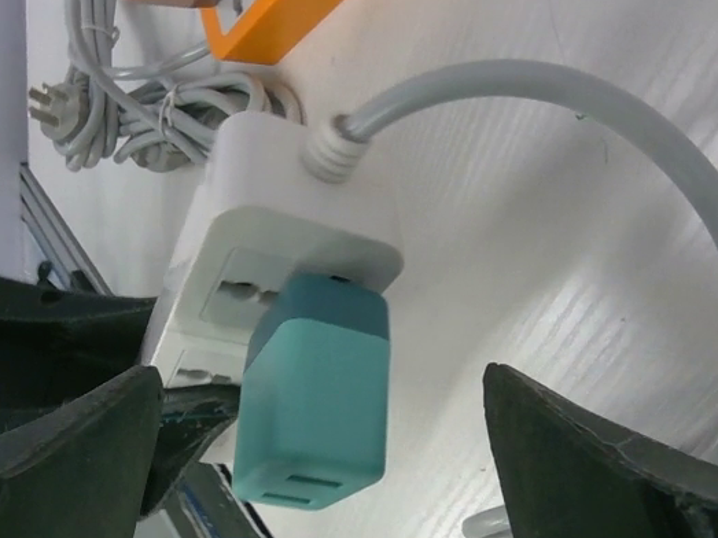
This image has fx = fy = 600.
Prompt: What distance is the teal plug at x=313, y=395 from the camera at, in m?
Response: Its depth is about 0.128 meters.

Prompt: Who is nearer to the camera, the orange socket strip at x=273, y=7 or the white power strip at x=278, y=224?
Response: The white power strip is nearer the lens.

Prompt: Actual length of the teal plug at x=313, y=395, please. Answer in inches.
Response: Looks like 2.1 inches.

